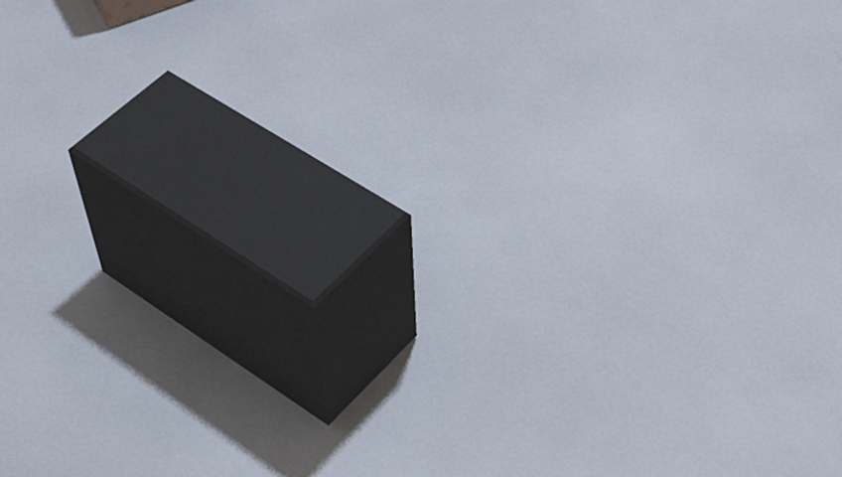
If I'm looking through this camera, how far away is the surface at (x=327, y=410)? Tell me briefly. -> Its depth is about 31.7 centimetres.
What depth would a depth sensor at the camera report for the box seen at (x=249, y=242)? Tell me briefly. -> 30.0 centimetres from the camera.
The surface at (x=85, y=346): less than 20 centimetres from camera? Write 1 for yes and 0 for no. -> 0
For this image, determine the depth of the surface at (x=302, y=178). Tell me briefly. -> 31.0 centimetres.
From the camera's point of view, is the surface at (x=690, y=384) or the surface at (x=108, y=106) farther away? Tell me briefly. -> It would be the surface at (x=108, y=106).
